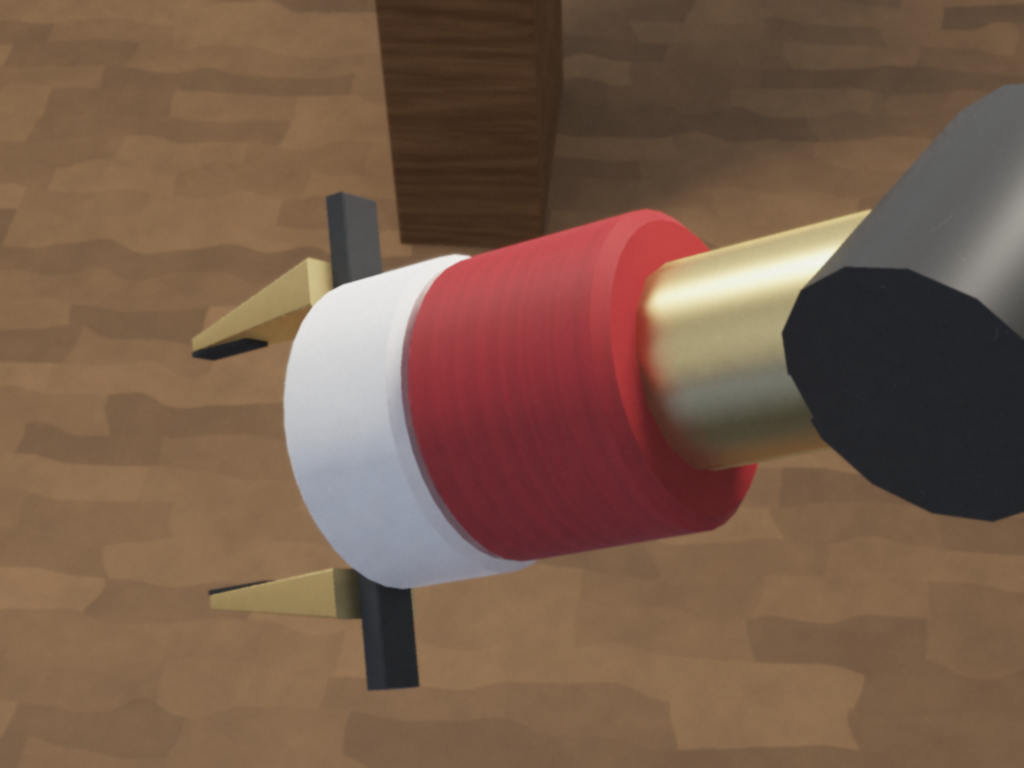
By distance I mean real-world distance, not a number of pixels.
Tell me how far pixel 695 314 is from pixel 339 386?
0.084 meters

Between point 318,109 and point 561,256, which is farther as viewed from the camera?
point 318,109

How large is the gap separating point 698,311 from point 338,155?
1.942 metres

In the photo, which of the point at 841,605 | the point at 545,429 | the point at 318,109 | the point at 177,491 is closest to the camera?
the point at 545,429

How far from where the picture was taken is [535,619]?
179.7cm

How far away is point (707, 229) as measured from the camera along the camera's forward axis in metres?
2.175

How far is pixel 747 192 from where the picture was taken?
221.7 cm

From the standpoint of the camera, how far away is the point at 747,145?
227.7 cm

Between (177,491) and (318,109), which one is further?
(318,109)

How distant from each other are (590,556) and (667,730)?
21.3 cm

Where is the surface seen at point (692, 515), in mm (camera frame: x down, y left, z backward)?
(28, -38, -399)

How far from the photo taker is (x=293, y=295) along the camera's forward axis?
18.07 inches

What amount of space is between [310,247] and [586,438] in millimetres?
1817

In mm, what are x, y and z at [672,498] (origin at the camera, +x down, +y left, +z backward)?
(24, -33, -392)

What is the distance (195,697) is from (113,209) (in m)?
0.721

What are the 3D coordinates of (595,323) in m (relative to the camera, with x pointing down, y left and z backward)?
(-0.012, -0.017, -0.384)

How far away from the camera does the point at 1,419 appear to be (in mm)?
2005

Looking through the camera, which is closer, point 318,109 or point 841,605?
point 841,605

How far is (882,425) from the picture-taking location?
0.365 metres

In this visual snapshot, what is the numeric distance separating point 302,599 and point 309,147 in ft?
6.224

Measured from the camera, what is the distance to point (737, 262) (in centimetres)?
38.7

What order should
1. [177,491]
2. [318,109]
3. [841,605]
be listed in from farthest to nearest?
[318,109] > [177,491] > [841,605]

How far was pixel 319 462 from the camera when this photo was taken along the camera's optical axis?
0.420 m
